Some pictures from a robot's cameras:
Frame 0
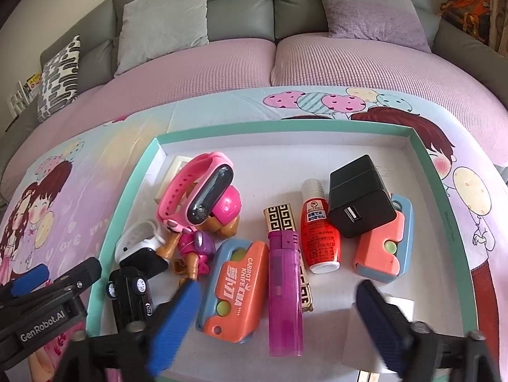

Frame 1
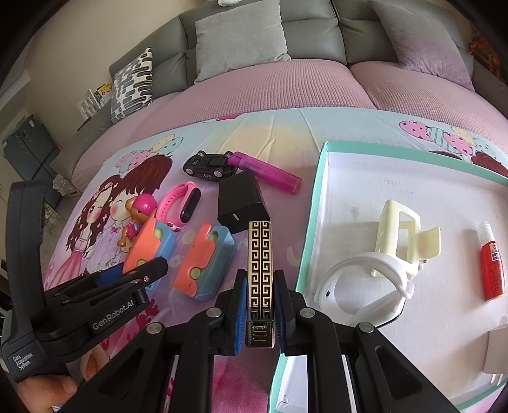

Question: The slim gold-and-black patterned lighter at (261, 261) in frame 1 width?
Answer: About 1.4 centimeters, judging by the image.

